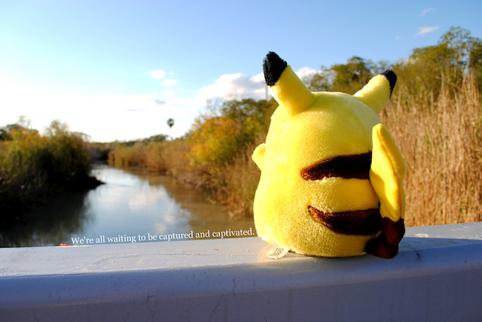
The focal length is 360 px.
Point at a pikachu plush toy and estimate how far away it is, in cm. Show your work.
Position in the image: (329, 169)
Edge pixels: (275, 53), (347, 255)
Apparent size = √((347 − 275)² + (255 − 53)²) = 214 px
Physical size ≈ 18.0 cm
Distance = focal length × physical size ÷ apparent size = 360 × 18.0 ÷ 214 = 30.3 cm
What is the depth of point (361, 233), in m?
0.300
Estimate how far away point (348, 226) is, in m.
0.295
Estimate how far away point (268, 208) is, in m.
0.322
